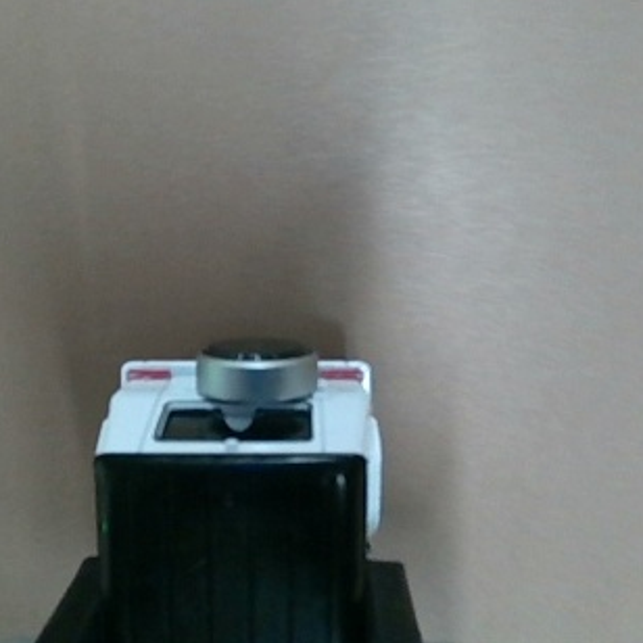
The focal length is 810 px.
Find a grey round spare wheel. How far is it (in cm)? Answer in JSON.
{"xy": [257, 372], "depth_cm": 13.6}
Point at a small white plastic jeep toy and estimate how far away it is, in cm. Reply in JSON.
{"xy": [239, 437], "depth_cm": 13.3}
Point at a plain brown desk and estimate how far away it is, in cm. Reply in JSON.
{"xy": [631, 186], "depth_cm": 17.6}
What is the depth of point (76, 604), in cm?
13.8
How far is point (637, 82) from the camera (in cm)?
17.3
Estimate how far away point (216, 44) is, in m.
0.170
